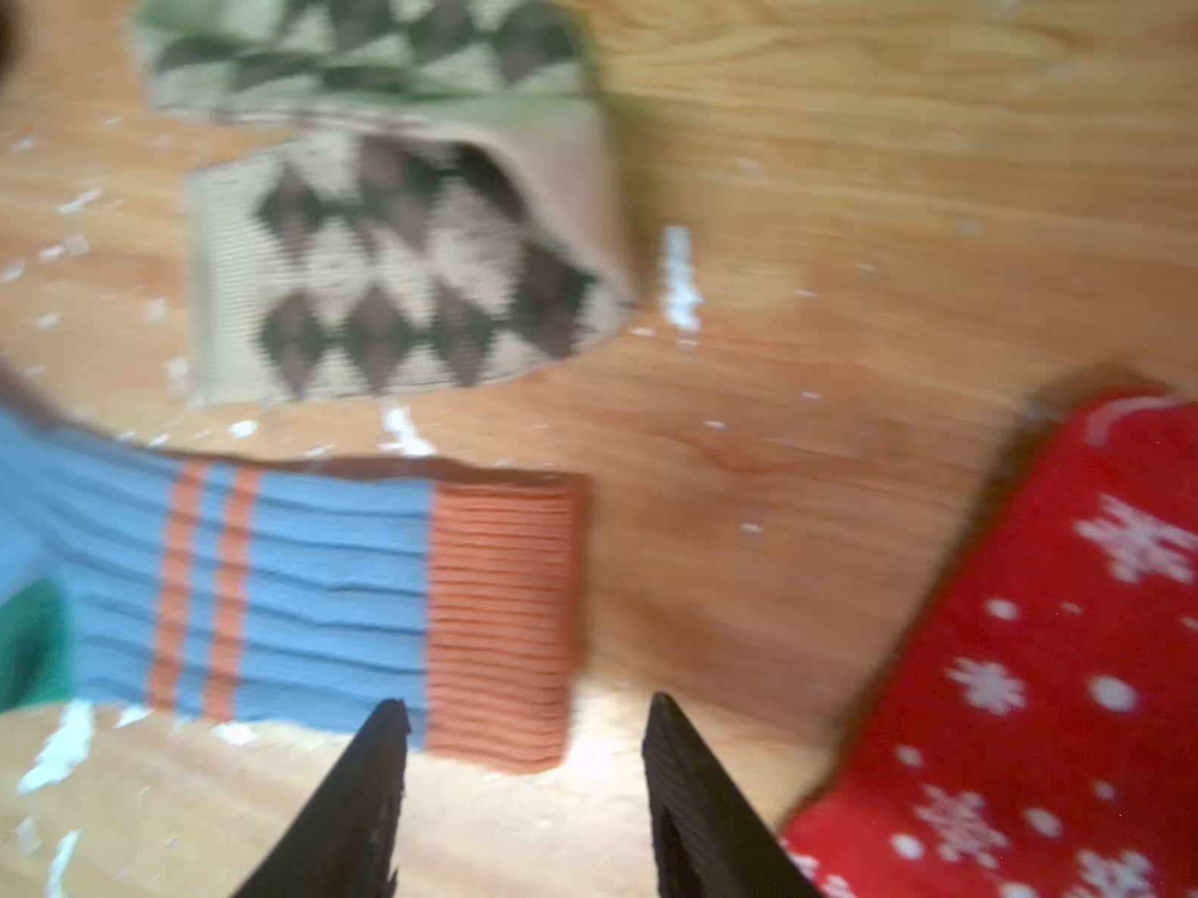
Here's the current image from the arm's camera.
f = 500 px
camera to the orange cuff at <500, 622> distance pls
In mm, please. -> 144
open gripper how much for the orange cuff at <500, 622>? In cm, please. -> 4
